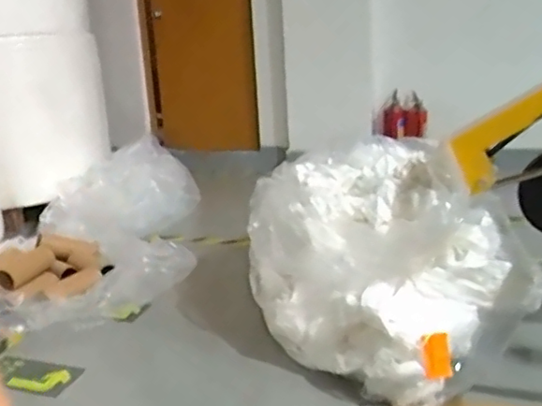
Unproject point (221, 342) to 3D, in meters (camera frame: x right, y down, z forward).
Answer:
(-0.148, 0.419, 1.774)

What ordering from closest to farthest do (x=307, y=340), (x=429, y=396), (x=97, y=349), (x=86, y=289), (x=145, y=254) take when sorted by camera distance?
(x=429, y=396) < (x=307, y=340) < (x=97, y=349) < (x=86, y=289) < (x=145, y=254)

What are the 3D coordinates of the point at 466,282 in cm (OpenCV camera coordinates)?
(48.5, 19.9, 149.3)

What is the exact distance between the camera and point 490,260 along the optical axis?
149.8 centimetres

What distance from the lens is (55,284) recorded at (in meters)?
2.036

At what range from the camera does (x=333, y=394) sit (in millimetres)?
1479

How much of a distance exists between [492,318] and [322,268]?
1.476 feet

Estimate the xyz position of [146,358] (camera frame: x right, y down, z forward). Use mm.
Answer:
(-358, 449, 1700)

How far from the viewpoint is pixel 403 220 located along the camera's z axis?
1.587 meters

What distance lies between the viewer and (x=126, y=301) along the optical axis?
78.24 inches

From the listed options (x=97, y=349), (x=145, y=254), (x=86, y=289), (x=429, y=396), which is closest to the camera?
(x=429, y=396)

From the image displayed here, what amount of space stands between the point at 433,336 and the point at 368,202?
43.4 cm

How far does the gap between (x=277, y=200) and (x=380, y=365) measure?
1.884 feet

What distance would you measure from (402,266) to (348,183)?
51.7 centimetres

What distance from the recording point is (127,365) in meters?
1.671

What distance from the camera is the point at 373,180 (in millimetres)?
1742

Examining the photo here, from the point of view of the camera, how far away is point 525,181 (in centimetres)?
154.6

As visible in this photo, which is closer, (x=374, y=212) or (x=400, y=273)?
(x=400, y=273)

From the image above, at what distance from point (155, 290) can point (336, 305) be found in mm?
780

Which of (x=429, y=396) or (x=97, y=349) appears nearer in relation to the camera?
(x=429, y=396)

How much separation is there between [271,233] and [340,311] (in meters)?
0.349

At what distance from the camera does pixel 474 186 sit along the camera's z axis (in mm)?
1562

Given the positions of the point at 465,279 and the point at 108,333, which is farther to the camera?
the point at 108,333
